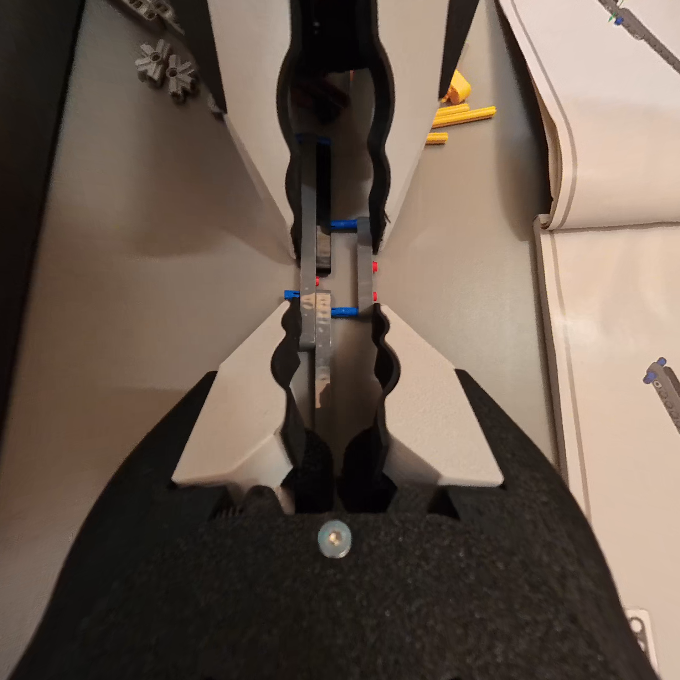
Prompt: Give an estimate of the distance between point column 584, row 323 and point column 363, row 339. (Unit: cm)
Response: 11.2 cm

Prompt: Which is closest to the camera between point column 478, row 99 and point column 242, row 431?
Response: Point column 242, row 431

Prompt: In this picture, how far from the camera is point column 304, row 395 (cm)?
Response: 14.9 cm

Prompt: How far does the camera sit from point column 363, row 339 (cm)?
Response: 15.2 cm

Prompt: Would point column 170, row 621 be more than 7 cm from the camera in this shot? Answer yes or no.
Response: No

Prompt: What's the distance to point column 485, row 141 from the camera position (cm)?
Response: 16.4 cm

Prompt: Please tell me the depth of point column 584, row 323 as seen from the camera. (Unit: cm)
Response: 14.6 cm

